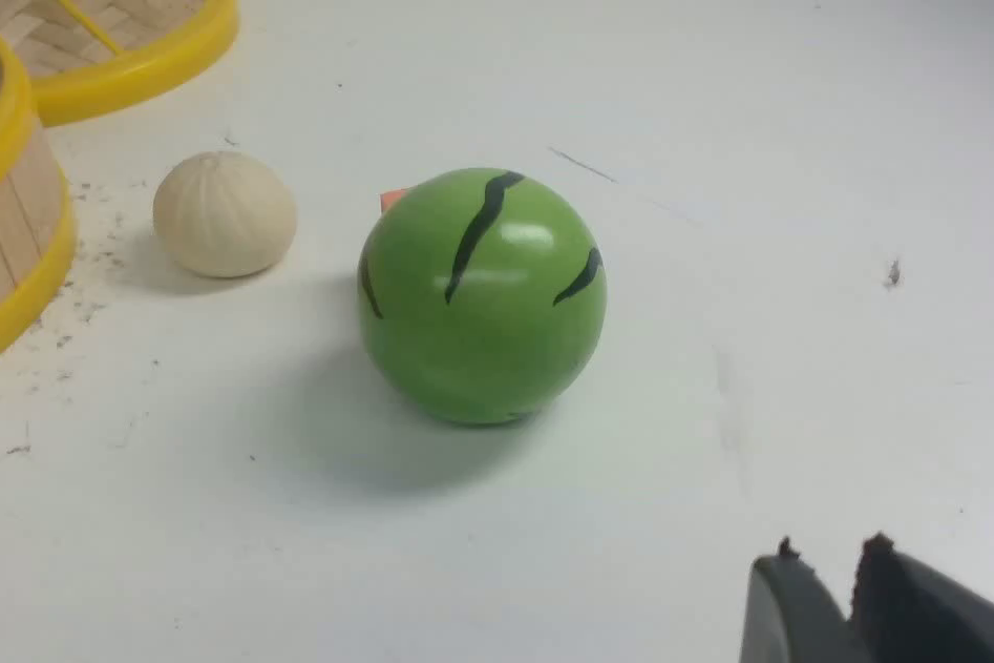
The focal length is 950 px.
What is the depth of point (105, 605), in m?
0.260
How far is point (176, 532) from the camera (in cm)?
27.7
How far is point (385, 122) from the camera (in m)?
0.454
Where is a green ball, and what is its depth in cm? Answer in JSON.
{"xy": [483, 280], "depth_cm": 25.6}
